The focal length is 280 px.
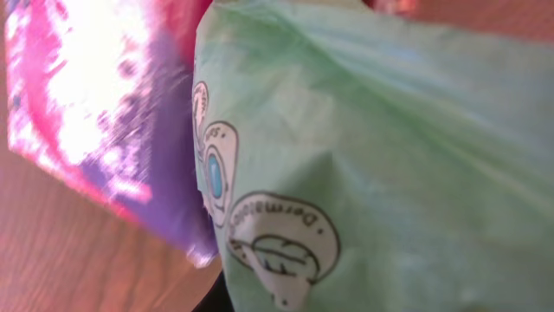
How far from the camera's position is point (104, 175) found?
12.8cm

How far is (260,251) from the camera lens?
0.233ft

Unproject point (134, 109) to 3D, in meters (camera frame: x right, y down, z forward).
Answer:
(-0.063, -0.020, 0.126)

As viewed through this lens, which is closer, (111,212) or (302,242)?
(302,242)

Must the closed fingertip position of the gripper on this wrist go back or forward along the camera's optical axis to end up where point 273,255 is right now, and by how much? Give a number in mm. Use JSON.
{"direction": "back", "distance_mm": 24}

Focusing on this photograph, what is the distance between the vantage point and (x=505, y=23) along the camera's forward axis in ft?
0.36

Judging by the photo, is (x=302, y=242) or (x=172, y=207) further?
(x=172, y=207)

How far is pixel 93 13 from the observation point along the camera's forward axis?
13.0 cm

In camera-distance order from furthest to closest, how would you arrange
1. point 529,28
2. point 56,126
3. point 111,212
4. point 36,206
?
point 36,206 → point 111,212 → point 56,126 → point 529,28

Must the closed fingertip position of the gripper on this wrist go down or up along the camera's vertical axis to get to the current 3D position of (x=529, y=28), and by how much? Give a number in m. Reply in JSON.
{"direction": "up", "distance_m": 0.083}

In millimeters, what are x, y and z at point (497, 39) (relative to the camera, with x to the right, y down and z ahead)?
(89, -46, 111)

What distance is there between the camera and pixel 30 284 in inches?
9.73

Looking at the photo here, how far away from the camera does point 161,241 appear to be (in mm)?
189

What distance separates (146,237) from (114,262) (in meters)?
0.04

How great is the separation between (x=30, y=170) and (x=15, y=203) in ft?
0.13

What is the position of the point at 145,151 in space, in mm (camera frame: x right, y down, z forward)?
(-57, -2, 125)

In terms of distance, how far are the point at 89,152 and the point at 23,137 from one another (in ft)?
0.14

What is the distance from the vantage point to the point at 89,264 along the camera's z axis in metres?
0.22

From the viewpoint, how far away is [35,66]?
0.14m

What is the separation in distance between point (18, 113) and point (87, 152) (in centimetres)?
4.7

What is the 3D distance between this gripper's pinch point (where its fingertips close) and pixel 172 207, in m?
0.06

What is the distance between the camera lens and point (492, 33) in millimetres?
111

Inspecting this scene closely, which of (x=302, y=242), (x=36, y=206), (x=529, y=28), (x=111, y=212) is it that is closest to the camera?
(x=302, y=242)

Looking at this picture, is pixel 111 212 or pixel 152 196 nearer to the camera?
pixel 152 196

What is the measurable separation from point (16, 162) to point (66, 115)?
13.3cm

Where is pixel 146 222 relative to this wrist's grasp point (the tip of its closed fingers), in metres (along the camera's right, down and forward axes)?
(-0.060, -0.003, 0.036)

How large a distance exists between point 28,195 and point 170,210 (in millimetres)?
175
